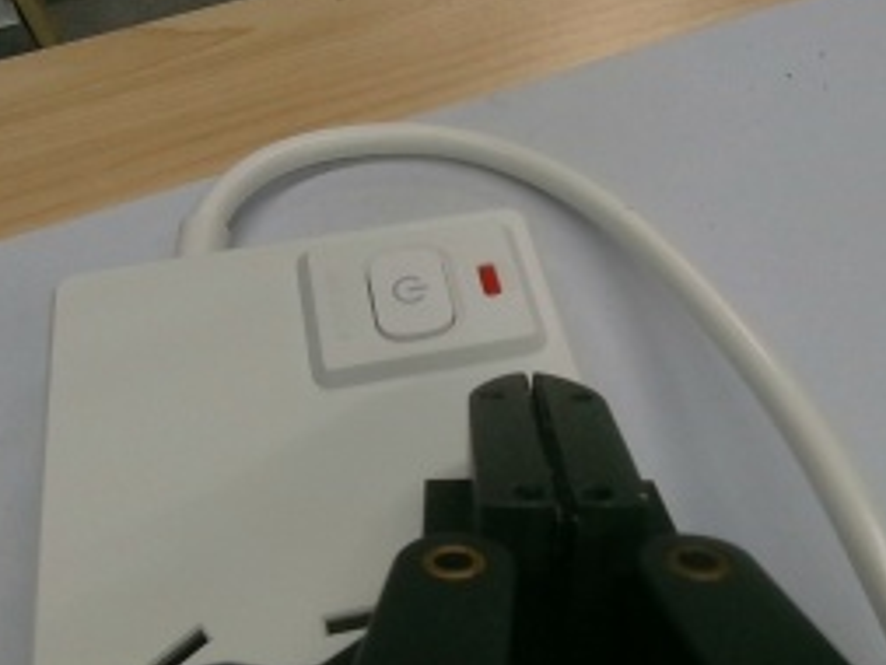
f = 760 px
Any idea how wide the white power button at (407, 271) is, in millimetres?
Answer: 13
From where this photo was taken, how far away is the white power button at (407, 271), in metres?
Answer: 0.132
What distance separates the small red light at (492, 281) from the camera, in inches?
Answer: 5.2
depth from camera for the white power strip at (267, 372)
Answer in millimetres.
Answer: 124
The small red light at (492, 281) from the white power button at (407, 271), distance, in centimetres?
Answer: 1.5
